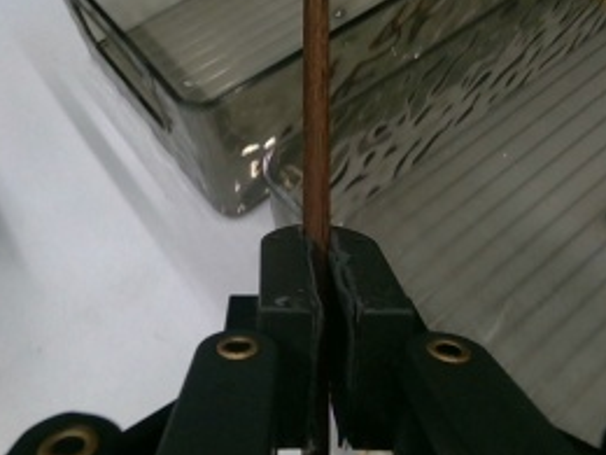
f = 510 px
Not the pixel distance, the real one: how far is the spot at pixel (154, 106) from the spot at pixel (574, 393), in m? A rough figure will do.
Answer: 0.20
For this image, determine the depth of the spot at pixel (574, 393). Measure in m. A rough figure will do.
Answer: 0.19
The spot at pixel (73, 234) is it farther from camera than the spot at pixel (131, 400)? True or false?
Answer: True
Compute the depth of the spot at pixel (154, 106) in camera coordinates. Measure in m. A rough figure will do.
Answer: 0.21
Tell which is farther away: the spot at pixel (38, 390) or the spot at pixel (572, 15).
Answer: spot at pixel (572, 15)
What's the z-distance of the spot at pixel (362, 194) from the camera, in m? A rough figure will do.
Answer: 0.23
